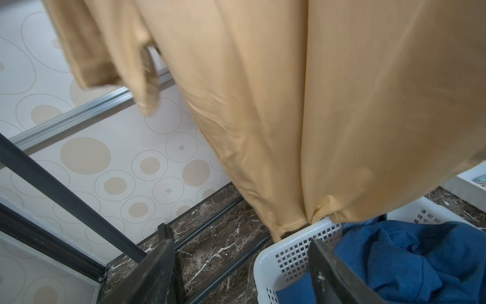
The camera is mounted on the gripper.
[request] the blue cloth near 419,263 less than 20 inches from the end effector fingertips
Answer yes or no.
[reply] yes
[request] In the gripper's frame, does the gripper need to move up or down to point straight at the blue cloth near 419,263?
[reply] down
